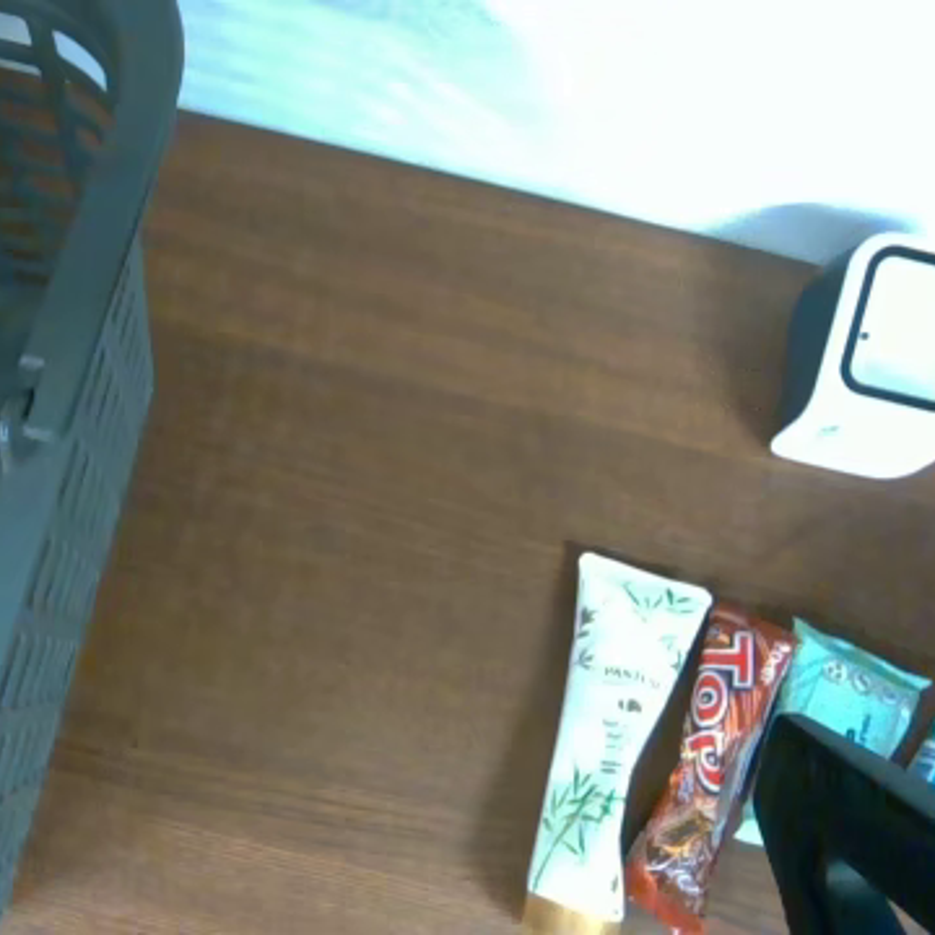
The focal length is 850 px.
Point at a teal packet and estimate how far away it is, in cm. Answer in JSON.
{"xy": [850, 689], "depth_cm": 47.0}
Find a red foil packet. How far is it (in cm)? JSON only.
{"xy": [746, 653], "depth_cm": 47.4}
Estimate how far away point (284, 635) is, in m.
0.489
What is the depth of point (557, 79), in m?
0.476
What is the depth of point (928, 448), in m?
0.484
